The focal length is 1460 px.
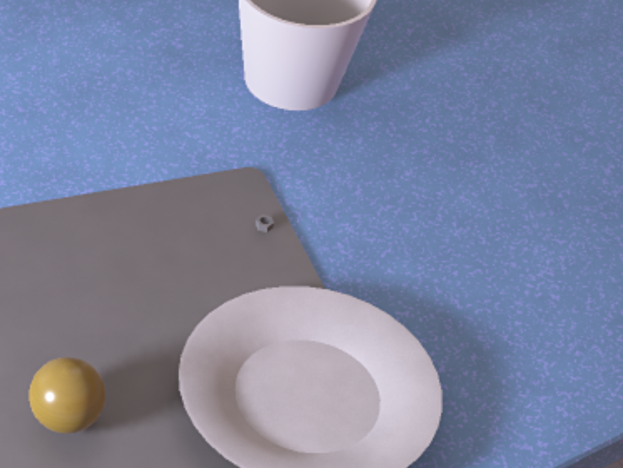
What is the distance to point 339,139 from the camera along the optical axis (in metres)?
0.963

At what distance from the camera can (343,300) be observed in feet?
2.743

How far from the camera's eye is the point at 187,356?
788 millimetres

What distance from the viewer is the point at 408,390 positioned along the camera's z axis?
31.44 inches

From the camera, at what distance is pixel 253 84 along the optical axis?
977mm

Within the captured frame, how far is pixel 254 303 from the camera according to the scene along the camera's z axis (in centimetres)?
82.5

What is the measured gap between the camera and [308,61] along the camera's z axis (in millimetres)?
940

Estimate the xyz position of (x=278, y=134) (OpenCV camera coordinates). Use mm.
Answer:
(-22, -65, 958)

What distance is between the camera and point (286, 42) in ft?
3.044

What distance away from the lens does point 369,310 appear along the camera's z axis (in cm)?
83.3

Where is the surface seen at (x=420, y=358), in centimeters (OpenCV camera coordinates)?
(6.0, 6.9, 81.3)
